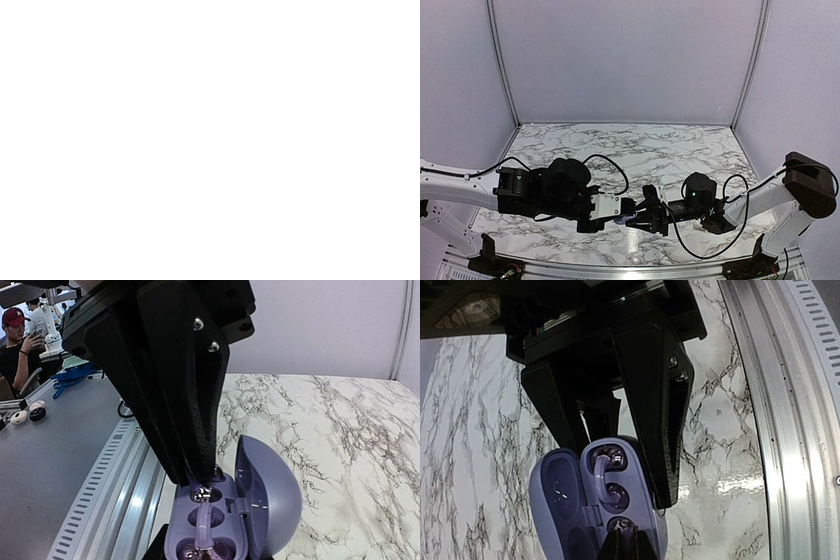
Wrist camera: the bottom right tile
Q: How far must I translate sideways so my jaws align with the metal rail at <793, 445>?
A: 16.2 cm right.
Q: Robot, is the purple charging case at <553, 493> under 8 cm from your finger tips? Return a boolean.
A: True
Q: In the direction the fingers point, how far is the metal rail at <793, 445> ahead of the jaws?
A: Around 12.2 cm.
